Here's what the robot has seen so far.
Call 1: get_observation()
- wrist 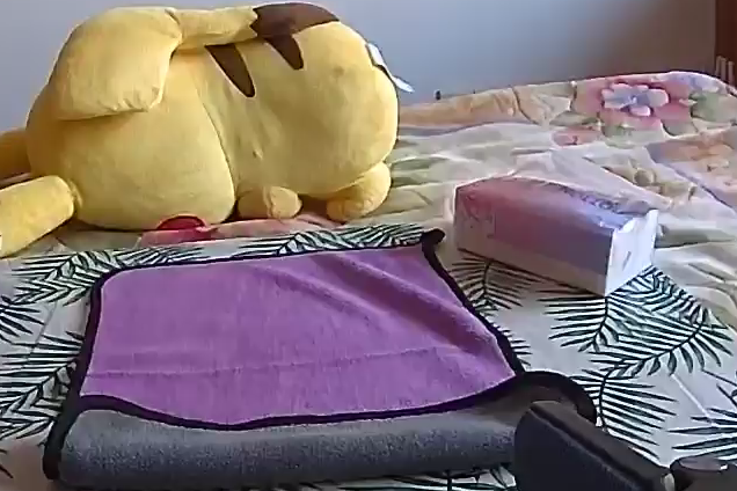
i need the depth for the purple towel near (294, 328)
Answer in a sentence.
The purple towel near (294, 328) appears at a camera distance of 613 mm.
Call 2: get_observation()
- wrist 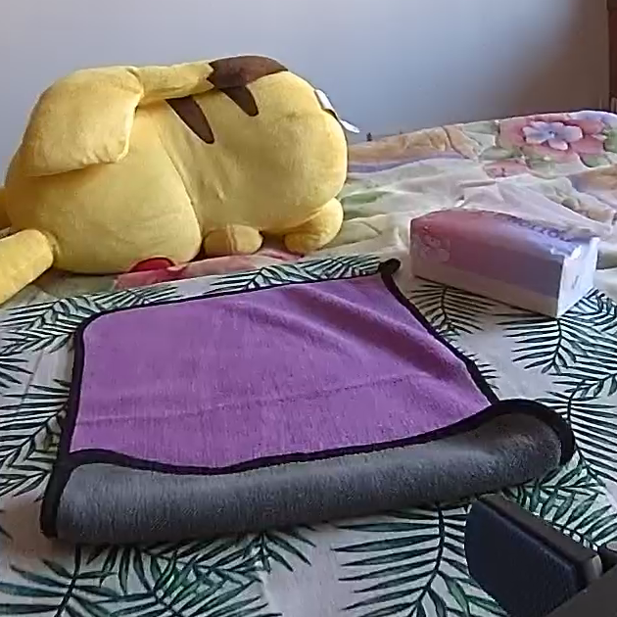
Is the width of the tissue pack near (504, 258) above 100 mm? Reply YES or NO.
NO
